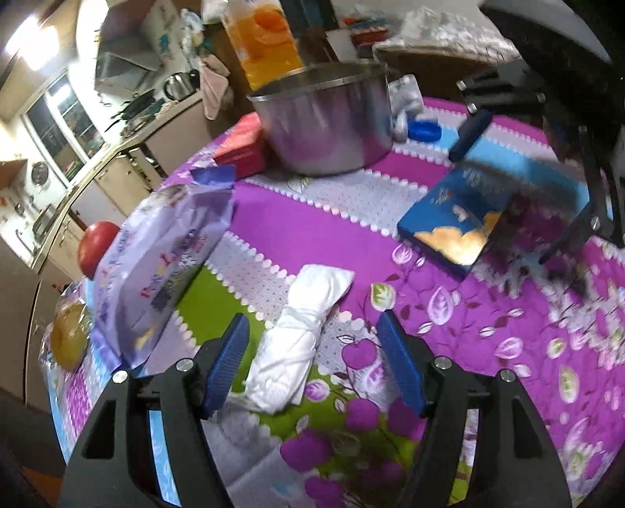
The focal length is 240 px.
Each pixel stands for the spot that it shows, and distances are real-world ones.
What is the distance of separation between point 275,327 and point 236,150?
196 millimetres

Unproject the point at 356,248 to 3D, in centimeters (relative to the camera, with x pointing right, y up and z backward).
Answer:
(2.8, 0.7, -16.0)

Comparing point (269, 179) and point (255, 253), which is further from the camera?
point (269, 179)

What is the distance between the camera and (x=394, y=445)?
85 millimetres

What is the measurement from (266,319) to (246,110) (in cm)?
133.3

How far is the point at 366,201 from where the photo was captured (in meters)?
0.185

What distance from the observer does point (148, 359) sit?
0.482 feet

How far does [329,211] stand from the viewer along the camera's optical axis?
18.8 cm

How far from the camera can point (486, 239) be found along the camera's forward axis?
0.400 feet

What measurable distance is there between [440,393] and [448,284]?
83 millimetres

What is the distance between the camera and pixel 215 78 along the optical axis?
886 millimetres

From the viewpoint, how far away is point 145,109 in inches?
46.45

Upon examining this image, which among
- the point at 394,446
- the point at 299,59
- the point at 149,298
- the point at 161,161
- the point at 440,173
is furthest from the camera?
the point at 161,161

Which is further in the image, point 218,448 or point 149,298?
point 149,298

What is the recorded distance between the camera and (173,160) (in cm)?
109.4

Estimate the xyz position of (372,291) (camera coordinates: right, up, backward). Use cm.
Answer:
(3.4, -2.0, -13.8)

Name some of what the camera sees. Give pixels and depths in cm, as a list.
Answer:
- knotted white tissue wad (301,336): 11.2 cm
- steel pot (324,121): 17.1 cm
- worktop (305,219): 18.9 cm

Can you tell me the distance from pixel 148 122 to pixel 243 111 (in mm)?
770
